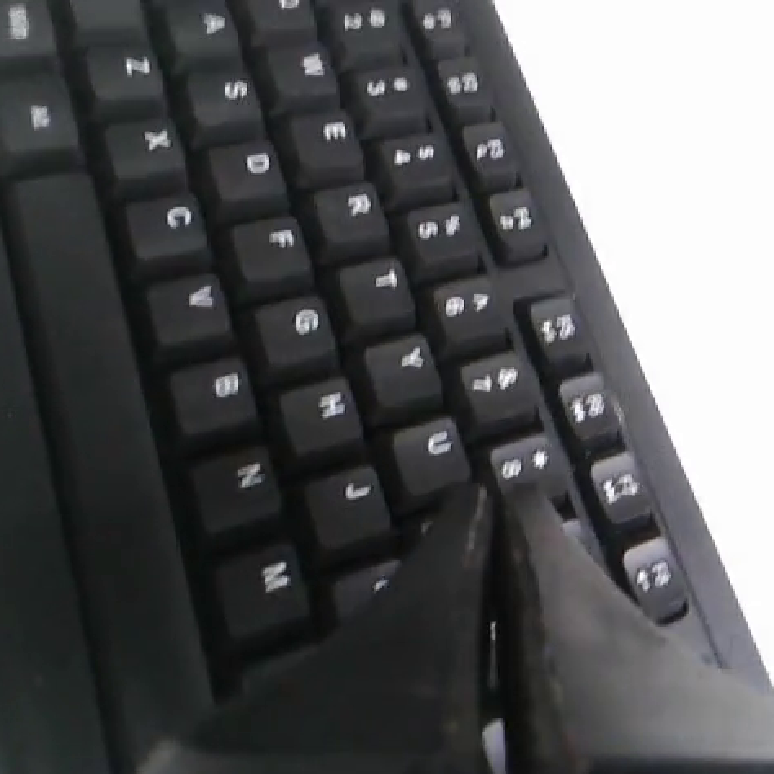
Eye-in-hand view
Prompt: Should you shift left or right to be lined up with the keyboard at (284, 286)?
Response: I'm going with left.

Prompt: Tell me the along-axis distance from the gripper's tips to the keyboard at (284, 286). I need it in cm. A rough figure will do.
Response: 7 centimetres more.

